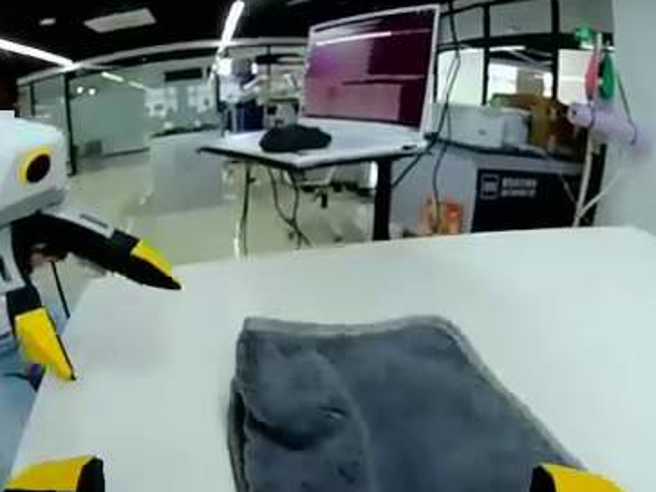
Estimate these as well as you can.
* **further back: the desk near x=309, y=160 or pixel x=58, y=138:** the desk near x=309, y=160
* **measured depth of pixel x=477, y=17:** 382.4 centimetres
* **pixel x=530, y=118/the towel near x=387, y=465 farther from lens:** pixel x=530, y=118
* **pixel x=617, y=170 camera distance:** 195.2 centimetres
